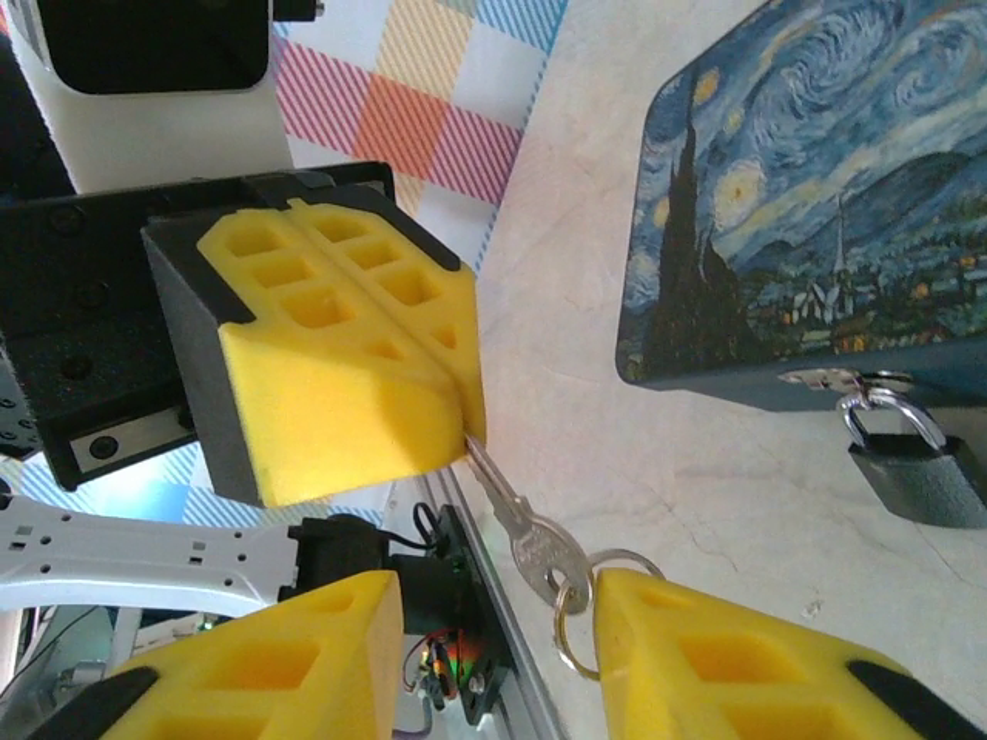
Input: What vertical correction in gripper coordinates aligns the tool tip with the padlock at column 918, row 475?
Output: You'd move 3.1 cm down.
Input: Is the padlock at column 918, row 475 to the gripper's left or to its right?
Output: It's right for the padlock at column 918, row 475.
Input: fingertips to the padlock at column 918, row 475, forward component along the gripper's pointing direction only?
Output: About 7.5 cm along the axis.
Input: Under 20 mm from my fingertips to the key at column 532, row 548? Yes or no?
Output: yes
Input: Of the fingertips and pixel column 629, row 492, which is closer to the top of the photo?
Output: Pixel column 629, row 492 is closer to the top edge than the fingertips.
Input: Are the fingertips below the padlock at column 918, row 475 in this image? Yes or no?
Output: Yes.
